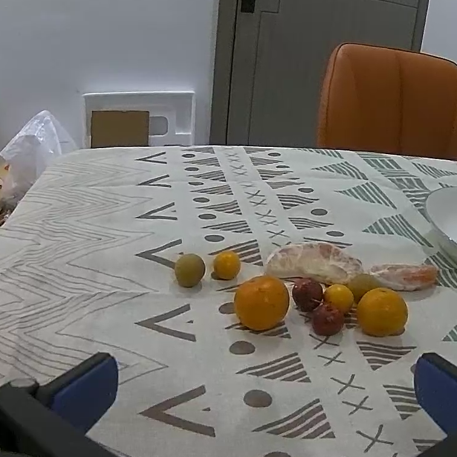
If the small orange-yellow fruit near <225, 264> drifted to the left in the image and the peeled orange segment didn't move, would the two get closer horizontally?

No

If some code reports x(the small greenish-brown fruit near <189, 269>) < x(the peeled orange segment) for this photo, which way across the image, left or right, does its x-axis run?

Right

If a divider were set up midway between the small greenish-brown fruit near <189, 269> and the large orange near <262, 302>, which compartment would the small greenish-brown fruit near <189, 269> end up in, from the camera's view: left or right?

Left

